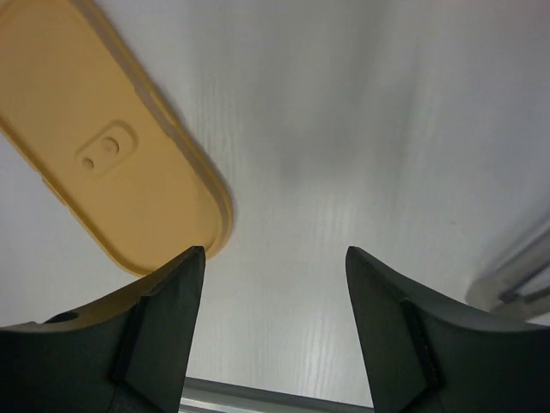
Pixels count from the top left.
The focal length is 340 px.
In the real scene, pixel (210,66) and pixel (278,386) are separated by 0.25 m, point to point.
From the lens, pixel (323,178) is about 0.20 m away.
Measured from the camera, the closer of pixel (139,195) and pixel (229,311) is pixel (139,195).
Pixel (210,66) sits 0.18 m from the camera.
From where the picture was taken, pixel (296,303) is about 0.24 m away.
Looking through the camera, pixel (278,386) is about 0.28 m away.
